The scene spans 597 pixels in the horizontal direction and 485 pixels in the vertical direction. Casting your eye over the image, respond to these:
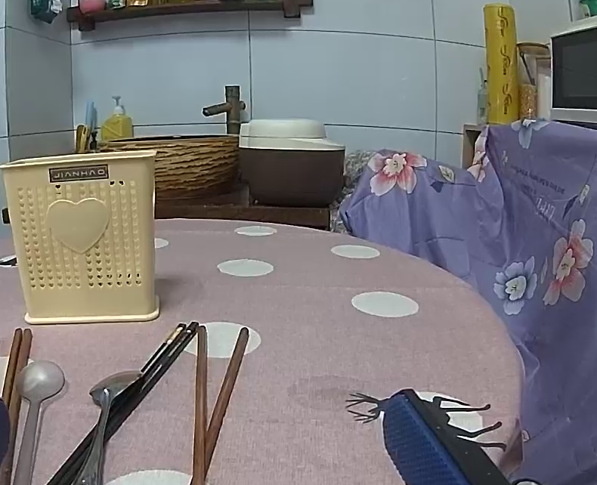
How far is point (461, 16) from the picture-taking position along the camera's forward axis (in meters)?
1.337

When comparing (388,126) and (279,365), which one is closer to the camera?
(279,365)

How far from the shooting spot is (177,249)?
65.3cm

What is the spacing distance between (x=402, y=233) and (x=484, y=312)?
0.498 meters

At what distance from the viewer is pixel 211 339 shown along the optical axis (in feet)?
1.263

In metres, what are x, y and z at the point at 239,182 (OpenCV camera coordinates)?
(-0.149, -0.156, 1.193)

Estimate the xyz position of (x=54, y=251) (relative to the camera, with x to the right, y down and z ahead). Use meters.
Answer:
(-0.216, 0.007, 0.375)

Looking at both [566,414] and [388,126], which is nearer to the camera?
[566,414]

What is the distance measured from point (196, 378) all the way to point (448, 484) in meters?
0.269

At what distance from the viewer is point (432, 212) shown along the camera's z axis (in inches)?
37.74

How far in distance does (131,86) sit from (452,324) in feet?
4.194

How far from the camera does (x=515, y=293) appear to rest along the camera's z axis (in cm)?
96.0

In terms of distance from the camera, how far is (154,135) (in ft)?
4.583

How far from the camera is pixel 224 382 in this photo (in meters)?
0.317

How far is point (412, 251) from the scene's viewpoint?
0.948m

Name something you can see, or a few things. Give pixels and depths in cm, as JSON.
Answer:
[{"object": "pale translucent spoon", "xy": [32, 425], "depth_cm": 24.0}, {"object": "cream perforated utensil holder", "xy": [89, 244], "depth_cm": 38.1}, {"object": "round counter", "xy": [406, 350], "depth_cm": 38.2}, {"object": "metal spoon", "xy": [97, 448], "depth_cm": 22.7}]

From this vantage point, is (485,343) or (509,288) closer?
(485,343)

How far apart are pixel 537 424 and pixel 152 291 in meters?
0.714
